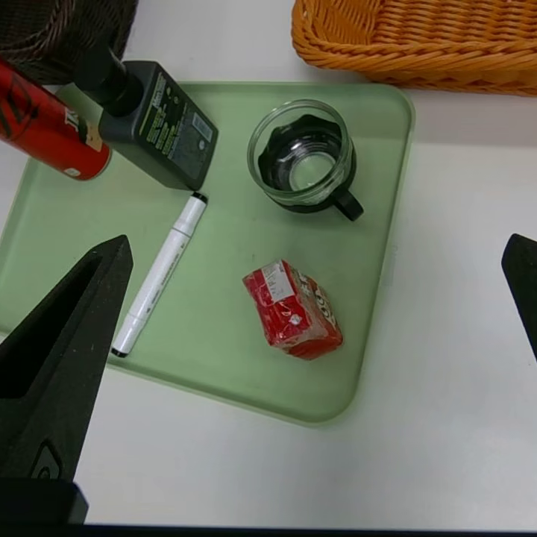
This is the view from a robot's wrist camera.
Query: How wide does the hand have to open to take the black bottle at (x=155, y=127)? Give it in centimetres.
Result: roughly 7.1 cm
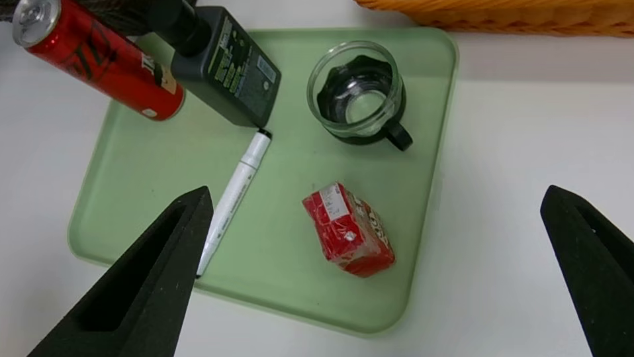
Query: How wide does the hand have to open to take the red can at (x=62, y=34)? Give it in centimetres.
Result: roughly 5.2 cm
